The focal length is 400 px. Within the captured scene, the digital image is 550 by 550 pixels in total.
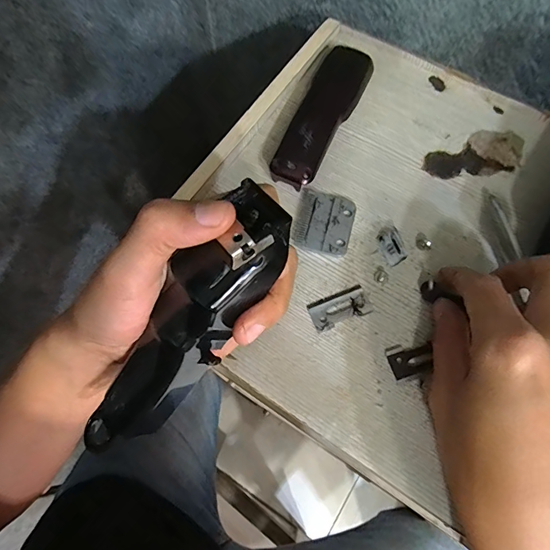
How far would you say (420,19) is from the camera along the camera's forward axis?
0.343 meters

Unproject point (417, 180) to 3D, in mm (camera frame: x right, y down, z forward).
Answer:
(107, -71, 298)

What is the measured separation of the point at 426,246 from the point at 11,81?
15.67 inches

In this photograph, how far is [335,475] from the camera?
102.0 cm

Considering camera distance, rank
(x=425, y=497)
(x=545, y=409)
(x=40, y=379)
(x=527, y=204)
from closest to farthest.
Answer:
(x=545, y=409) < (x=425, y=497) < (x=40, y=379) < (x=527, y=204)

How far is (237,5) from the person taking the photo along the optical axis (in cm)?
44.6

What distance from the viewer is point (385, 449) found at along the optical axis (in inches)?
9.27

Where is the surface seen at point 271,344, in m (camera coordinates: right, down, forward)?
(-0.002, 0.045, 0.259)

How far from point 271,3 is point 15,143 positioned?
0.302 m

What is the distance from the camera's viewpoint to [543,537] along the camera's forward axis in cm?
15.6

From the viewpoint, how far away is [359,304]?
26.5 centimetres

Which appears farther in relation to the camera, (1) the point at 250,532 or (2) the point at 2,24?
(1) the point at 250,532

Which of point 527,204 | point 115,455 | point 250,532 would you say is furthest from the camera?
point 250,532

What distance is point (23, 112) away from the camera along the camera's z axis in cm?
39.6

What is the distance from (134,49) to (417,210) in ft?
1.321

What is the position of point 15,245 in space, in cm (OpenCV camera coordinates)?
(-30.7, -3.5, 47.2)

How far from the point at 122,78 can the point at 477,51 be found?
38.9 centimetres

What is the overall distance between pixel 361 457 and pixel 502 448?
0.087m

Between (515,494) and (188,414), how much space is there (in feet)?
1.619

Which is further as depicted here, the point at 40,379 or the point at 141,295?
the point at 40,379

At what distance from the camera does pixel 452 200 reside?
29.1cm

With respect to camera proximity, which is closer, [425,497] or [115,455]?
[425,497]

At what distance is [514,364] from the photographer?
0.172 metres
